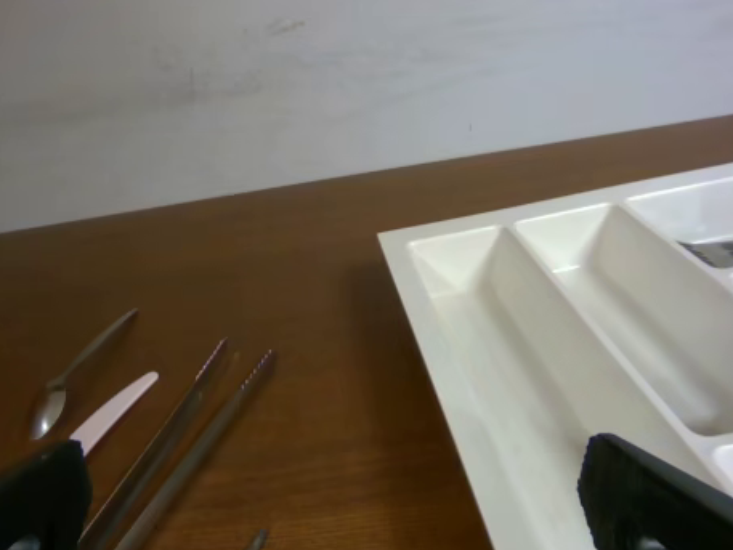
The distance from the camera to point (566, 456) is 28.1 cm.
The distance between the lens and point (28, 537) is 7.5 cm.
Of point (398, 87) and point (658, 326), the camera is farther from point (398, 87).
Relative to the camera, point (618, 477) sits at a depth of 8.5 cm.
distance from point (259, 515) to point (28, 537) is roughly 21.3 cm
